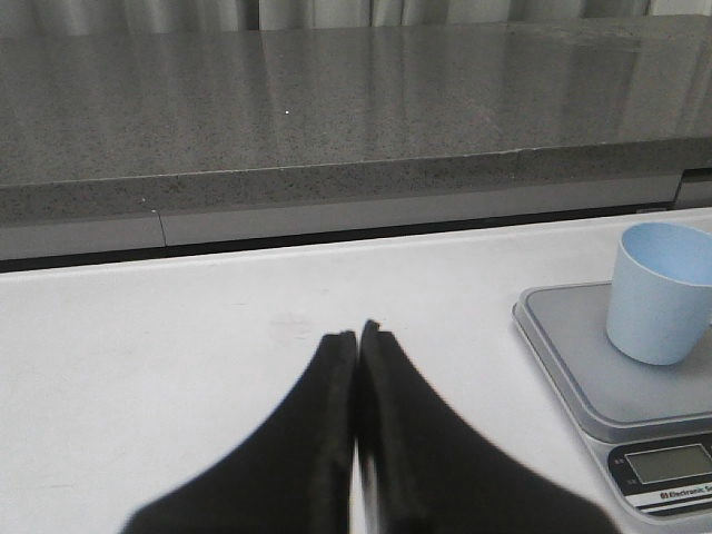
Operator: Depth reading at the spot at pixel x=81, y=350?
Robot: 18.2 in
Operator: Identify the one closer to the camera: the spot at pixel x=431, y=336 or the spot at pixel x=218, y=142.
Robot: the spot at pixel x=431, y=336
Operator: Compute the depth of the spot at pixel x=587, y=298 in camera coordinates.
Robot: 18.1 in
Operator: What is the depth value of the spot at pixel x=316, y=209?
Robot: 23.1 in
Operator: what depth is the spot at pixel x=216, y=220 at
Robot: 22.5 in
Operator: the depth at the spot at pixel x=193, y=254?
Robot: 23.3 in
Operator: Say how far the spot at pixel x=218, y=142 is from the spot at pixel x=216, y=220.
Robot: 3.4 in
